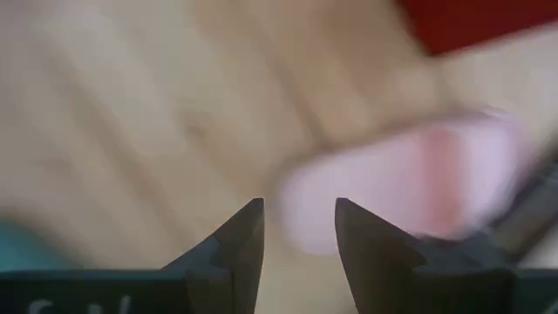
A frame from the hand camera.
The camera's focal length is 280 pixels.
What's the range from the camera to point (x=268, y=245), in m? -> 0.246
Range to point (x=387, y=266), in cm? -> 6.8
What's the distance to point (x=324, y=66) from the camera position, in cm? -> 24.9
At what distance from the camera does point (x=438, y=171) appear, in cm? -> 30.3
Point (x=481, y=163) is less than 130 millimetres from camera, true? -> Nope.
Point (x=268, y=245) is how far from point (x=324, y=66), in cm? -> 16.4
